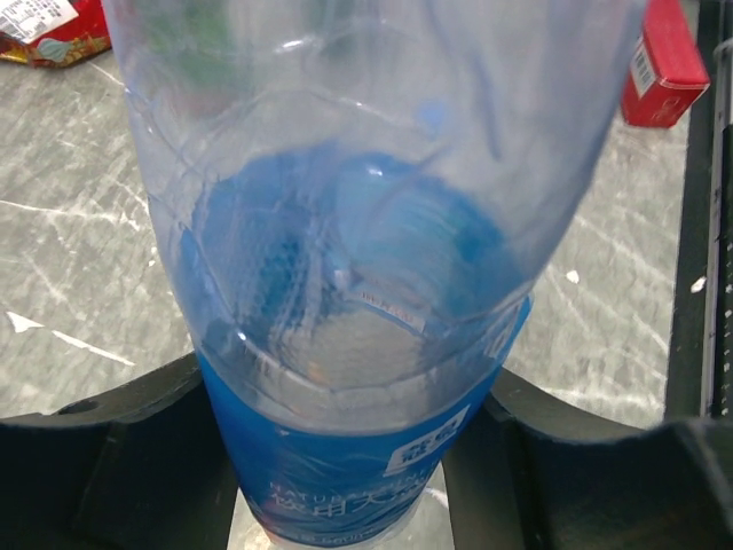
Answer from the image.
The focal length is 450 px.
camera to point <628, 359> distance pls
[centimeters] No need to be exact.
30 cm from the camera.
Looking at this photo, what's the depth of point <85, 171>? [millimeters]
That's 354 mm.
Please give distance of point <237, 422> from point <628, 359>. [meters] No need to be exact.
Roughly 0.30 m.
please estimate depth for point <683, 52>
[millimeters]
It's roughly 362 mm from the lens.
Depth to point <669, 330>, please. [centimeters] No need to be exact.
31 cm from the camera.
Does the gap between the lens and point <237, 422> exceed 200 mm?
No
